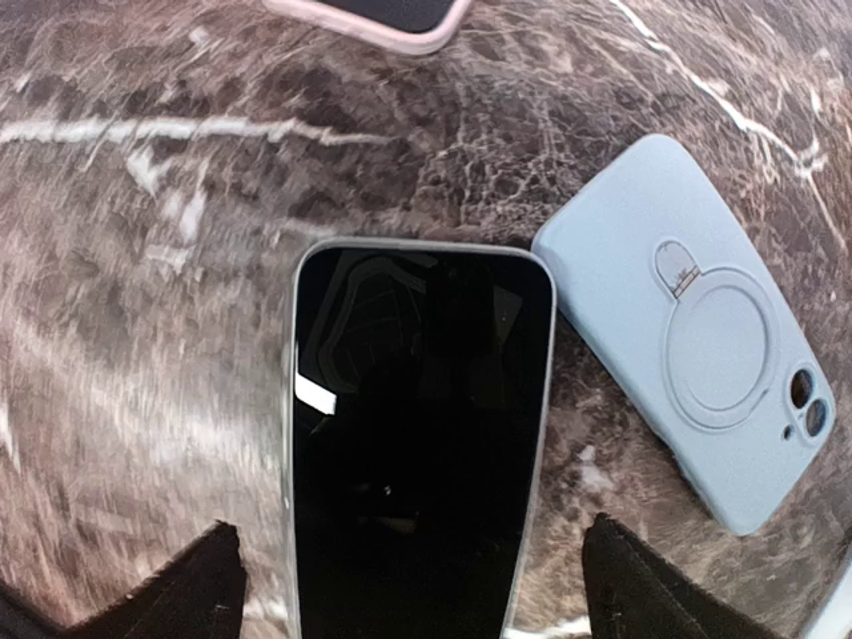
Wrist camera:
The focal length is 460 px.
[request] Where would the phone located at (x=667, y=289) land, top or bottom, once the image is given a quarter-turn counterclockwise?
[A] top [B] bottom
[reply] A
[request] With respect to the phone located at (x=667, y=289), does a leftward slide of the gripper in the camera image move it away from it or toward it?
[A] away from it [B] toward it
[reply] A
